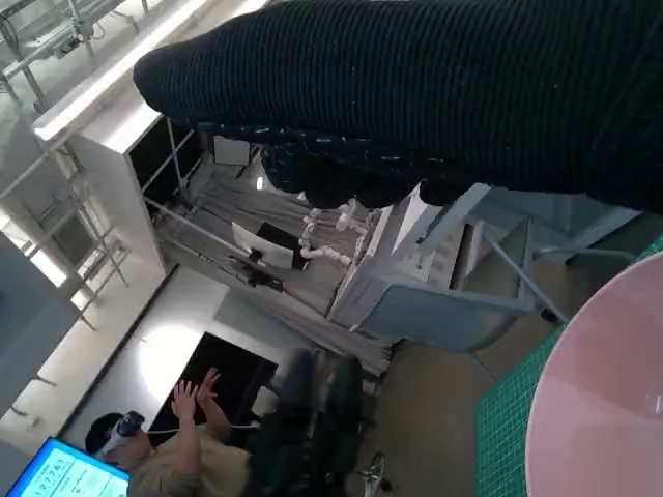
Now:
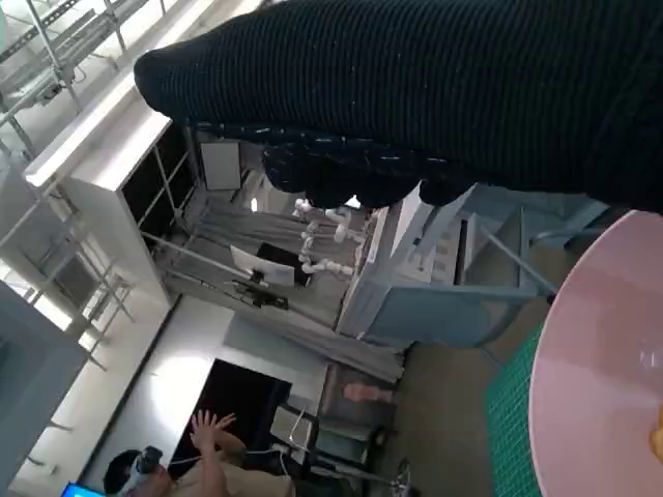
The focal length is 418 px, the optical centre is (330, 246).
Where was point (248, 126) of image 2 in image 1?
on the gripper
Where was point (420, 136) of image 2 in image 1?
on the gripper
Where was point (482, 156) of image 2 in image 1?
on the gripper
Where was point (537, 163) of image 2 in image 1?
on the gripper
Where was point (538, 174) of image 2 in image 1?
on the gripper
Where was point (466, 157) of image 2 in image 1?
on the gripper
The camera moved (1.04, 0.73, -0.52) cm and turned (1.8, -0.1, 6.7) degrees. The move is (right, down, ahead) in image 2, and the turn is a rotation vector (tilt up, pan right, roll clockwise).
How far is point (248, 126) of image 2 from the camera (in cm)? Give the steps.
Match in image 1: it moves with the camera, so can't triangulate
Estimated depth ≈ 8.5 cm
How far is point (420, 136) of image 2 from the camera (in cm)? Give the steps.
Match in image 1: it moves with the camera, so can't triangulate
Estimated depth ≈ 7.2 cm
